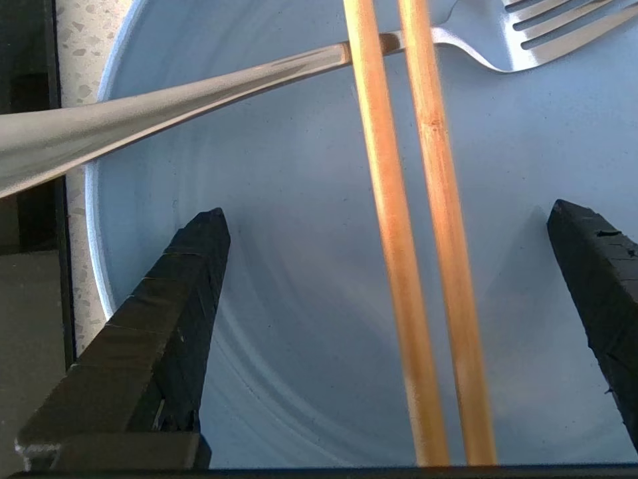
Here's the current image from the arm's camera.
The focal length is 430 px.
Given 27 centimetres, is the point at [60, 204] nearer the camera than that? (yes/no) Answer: Yes.
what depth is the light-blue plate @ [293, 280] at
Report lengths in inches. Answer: Approximately 5.1 inches.
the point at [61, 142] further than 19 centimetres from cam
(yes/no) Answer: No.
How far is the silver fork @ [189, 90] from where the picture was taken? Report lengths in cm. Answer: Looks like 11.5 centimetres.
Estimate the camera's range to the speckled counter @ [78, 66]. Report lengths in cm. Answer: Estimated at 13.8 centimetres.
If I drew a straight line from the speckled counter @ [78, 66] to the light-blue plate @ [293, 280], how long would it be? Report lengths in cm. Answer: Roughly 9.4 centimetres.
